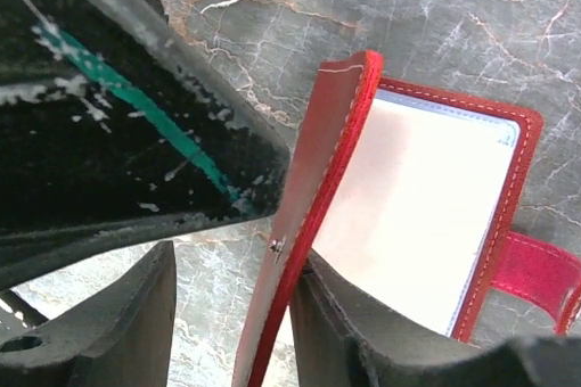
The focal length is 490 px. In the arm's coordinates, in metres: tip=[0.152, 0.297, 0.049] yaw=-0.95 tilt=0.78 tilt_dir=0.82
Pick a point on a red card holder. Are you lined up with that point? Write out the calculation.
Red card holder: pixel (539, 273)
Where the gripper would land, going straight down: (255, 224)
Gap right in the picture ≈ 0.100 m
Gap up in the picture ≈ -0.012 m
Picture right, in the arm's axes = (cos(yaw), sin(yaw)) = (cos(-0.95), sin(-0.95)) = (0.582, -0.813)
Picture up, in the arm's axes = (-sin(yaw), cos(yaw)) = (0.813, 0.582)
Move = gap right · picture right + gap up · picture up = 0.100 · (0.582, -0.813) + (-0.012) · (0.813, 0.582) = (0.048, -0.088) m
New position = tip + move = (0.152, 0.297) + (0.048, -0.088) = (0.200, 0.209) m
Length of the move = √(0.048² + (-0.088)²) = 0.100 m
Lined up (within 0.02 m)? 0.100 ≥ 0.02, so no
